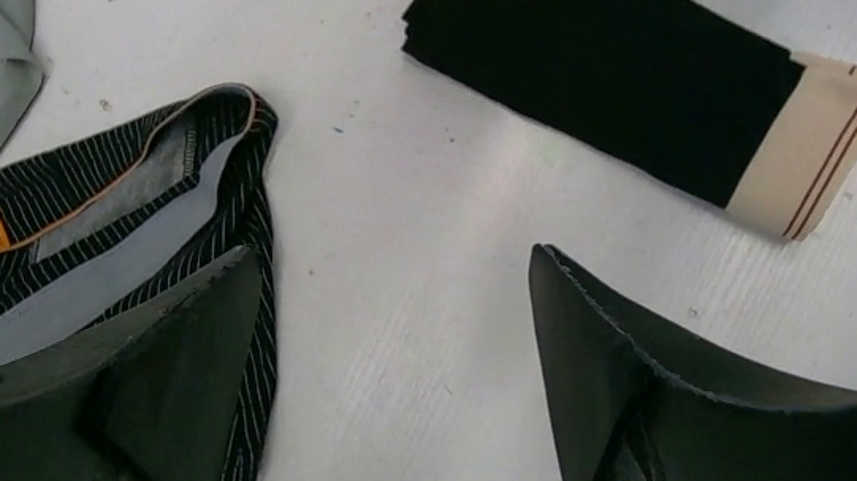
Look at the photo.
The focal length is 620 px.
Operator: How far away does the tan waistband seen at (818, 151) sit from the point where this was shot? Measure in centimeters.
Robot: 27.3
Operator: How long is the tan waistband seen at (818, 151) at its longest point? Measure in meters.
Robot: 0.084
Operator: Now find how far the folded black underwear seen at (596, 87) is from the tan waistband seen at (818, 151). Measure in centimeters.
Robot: 10.2
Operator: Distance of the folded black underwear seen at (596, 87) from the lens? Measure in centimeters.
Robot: 31.0
